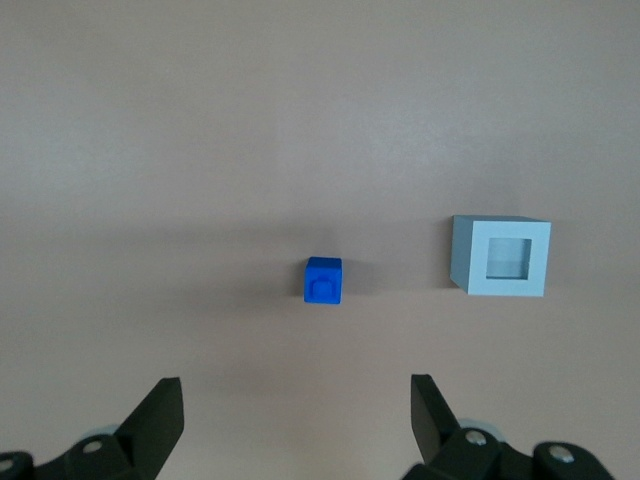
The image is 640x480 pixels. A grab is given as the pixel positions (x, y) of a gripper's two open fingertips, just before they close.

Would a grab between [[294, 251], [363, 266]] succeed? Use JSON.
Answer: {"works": false, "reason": "slips"}

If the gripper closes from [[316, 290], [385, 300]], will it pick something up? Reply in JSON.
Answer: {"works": false, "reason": "finger_hits_object"}

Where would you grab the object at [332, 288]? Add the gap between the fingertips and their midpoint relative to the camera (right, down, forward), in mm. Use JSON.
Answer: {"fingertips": [[298, 280], [348, 282]], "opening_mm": 66, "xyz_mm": [-1, 53, 501]}

